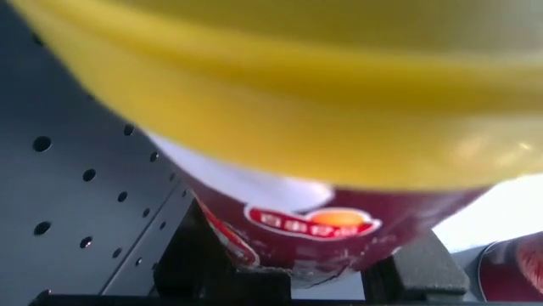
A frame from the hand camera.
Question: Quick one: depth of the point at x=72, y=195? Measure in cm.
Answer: 10.8

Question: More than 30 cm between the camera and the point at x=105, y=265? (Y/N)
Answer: N

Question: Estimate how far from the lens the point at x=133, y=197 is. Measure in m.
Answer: 0.141

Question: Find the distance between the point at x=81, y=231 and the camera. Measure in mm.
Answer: 119

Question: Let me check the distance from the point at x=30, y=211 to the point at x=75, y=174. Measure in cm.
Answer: 1.8

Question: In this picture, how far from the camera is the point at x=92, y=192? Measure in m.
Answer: 0.116

